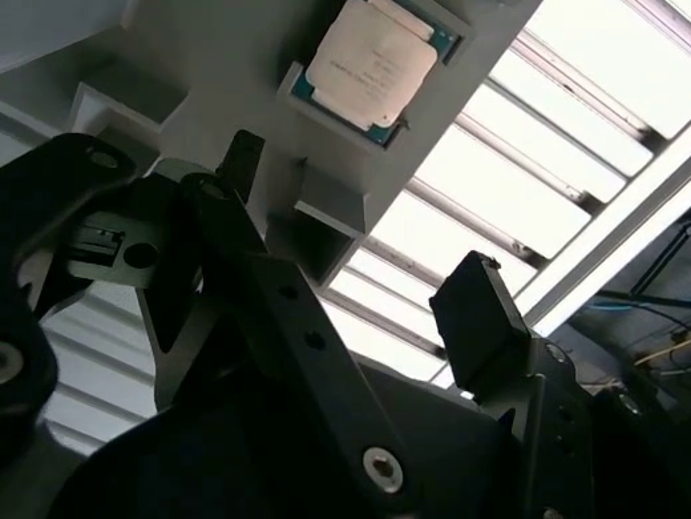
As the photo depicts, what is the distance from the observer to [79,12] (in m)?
0.16

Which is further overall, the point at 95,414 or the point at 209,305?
the point at 95,414

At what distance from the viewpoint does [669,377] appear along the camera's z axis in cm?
147.0

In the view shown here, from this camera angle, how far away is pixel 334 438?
6.4 centimetres

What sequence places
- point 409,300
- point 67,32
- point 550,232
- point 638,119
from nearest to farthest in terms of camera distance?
point 67,32, point 638,119, point 550,232, point 409,300

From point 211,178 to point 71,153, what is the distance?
0.03 metres

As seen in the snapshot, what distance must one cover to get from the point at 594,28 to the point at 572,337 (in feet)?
4.15

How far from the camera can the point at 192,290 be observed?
100 mm

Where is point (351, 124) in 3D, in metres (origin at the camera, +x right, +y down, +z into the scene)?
(0.003, -0.059, 0.226)

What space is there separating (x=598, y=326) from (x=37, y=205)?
1.48 meters

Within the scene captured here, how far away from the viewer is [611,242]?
279 mm

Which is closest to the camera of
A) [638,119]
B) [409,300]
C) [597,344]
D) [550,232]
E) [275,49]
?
[275,49]

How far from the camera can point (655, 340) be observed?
140.0cm

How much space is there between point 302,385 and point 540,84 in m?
0.21

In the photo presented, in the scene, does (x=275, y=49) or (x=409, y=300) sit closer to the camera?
(x=275, y=49)

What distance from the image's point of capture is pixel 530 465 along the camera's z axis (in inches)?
3.05

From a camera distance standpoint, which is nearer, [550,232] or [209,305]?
[209,305]

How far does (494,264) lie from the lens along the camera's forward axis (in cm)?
15.0

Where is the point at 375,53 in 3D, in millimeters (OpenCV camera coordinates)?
(12, -82, 206)

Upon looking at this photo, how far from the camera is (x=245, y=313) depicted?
0.274 ft

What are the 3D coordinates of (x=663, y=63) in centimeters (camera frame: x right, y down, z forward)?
(14.0, -8.6, 23.1)

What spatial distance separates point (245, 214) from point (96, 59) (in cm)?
16.4

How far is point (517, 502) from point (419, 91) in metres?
0.19
